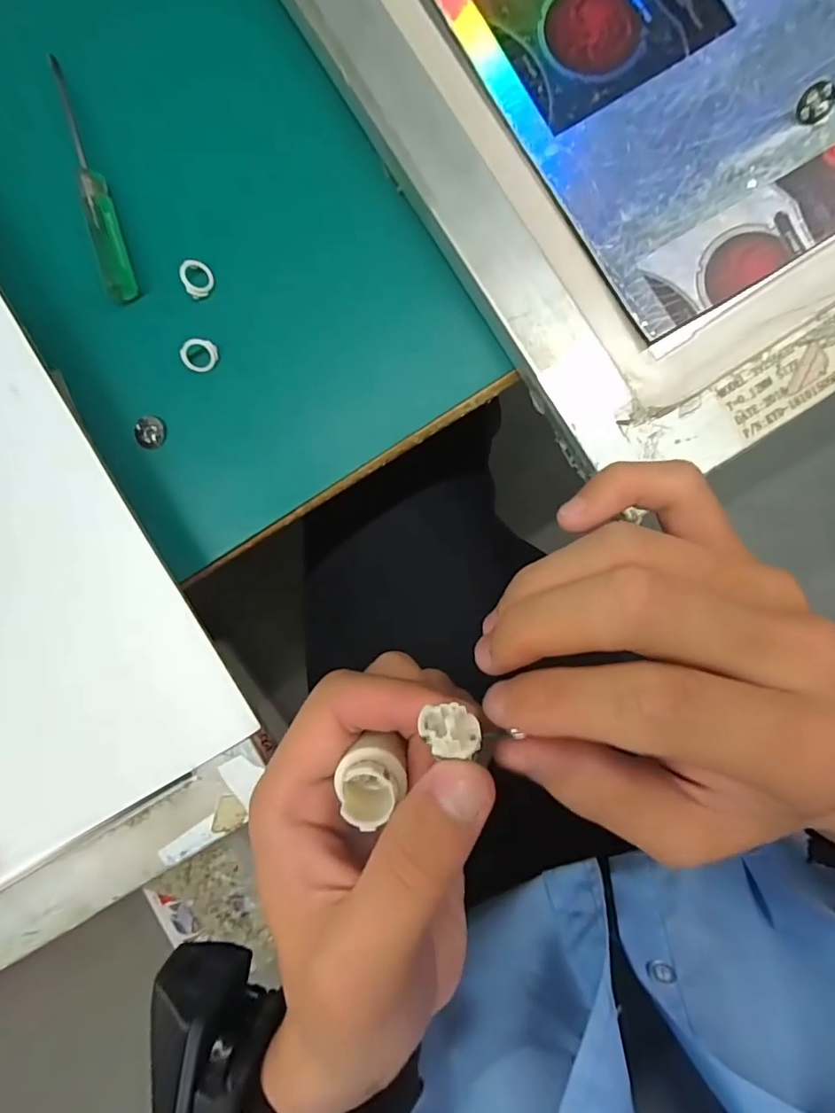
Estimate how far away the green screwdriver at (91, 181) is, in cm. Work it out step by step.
Opposite edges: (52, 55), (127, 303)
True size parallel to the image plane ≈ 12.1 cm
Apparent size = sqrt((127 - 52)^2 + (303 - 55)^2) = 259 px
Focal length ≈ 520 px
Distance from the camera = focal length * true size / apparent size = 520 * 12.1 / 259 = 24.3 cm
